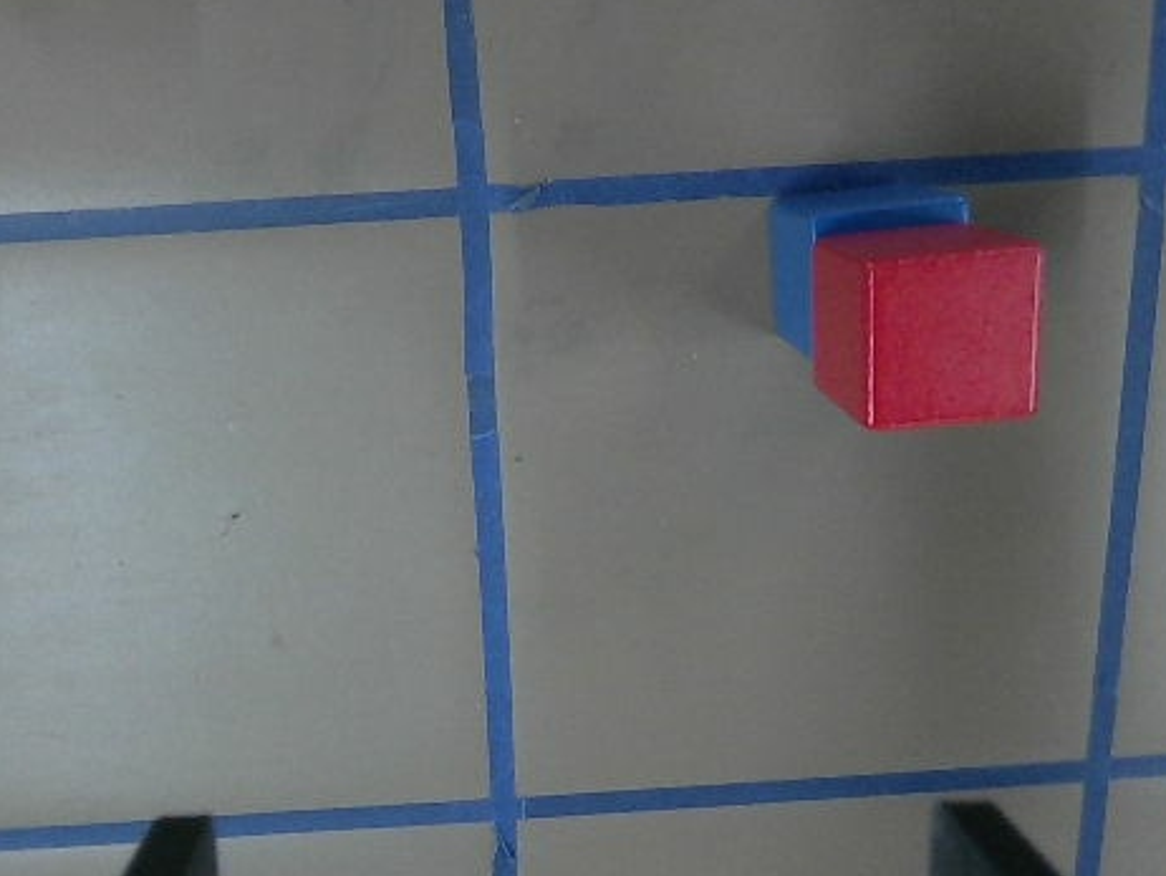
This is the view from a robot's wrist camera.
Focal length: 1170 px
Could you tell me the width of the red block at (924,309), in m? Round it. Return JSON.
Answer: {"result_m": 0.06}
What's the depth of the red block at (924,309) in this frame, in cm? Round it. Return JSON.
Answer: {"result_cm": 32}
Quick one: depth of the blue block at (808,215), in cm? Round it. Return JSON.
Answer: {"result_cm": 36}
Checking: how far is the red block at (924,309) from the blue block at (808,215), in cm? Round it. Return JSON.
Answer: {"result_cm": 6}
